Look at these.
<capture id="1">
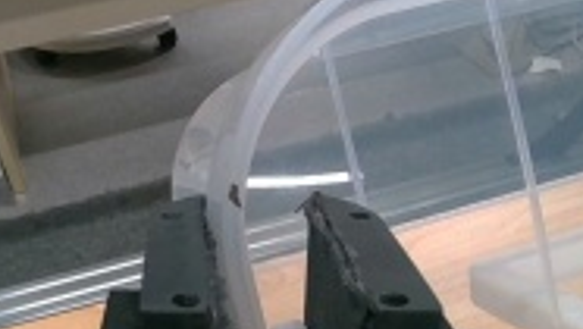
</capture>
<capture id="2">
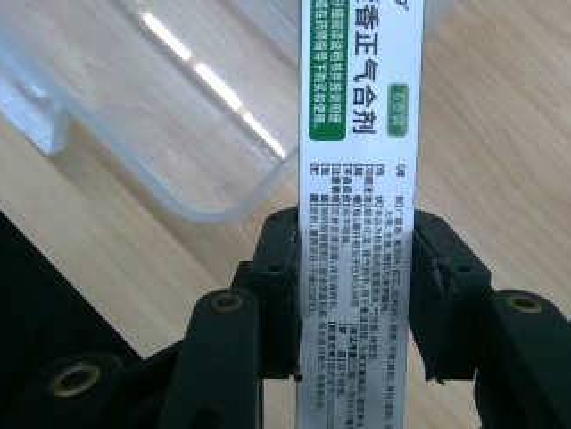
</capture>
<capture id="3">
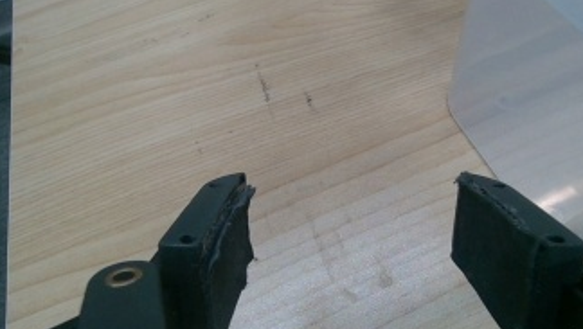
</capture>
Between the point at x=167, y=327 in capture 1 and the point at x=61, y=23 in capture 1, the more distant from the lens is the point at x=61, y=23 in capture 1.
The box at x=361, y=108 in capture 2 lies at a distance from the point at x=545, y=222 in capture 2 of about one foot.
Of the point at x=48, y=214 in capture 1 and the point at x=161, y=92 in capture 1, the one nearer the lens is the point at x=48, y=214 in capture 1.
